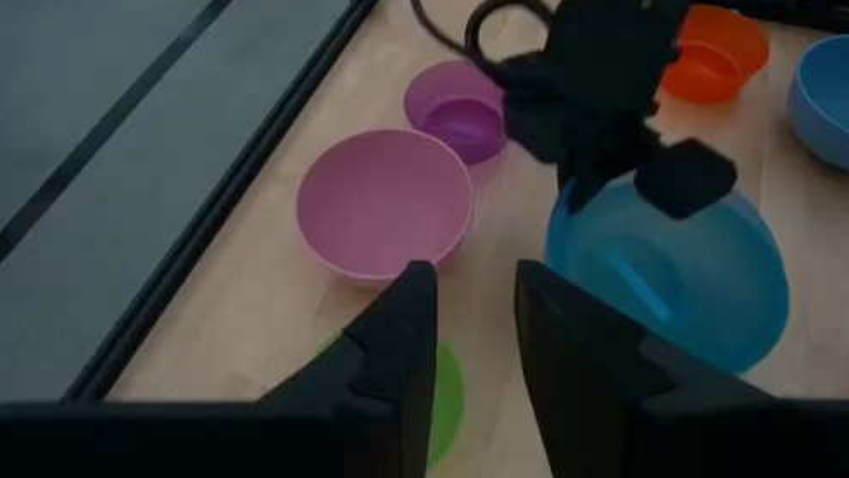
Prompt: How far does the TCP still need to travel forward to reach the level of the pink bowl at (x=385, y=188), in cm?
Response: 39.6 centimeters

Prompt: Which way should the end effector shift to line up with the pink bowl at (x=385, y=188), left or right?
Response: left

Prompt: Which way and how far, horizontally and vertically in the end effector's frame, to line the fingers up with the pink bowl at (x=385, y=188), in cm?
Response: left by 5.4 centimeters / down by 12.4 centimeters

